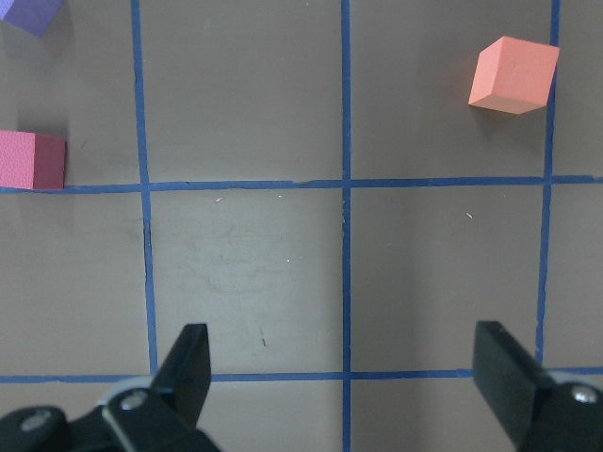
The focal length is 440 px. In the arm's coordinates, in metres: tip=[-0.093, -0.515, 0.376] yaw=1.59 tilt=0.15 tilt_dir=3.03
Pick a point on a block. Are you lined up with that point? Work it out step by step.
Block: pixel (515, 68)
Where the gripper would land: (320, 237)
Gap right in the image: about 0.202 m
Gap up in the image: about 0.177 m
Image right, in the arm's axes = (cos(yaw), sin(yaw)) = (cos(1.59), sin(1.59)) = (-0.019, 1.000)
Image up, in the arm's axes = (-sin(yaw), cos(yaw)) = (-1.000, -0.019)
Move = gap right * image right + gap up * image up = 0.202 * (-0.019, 1.000) + 0.177 * (-1.000, -0.019) = (-0.181, 0.199) m
New position = tip + move = (-0.093, -0.515) + (-0.181, 0.199) = (-0.274, -0.316) m
Distance to move = sqrt((-0.181)^2 + 0.199^2) = 0.269 m
Lined up (within 0.02 m)? 0.269 >= 0.02, so no
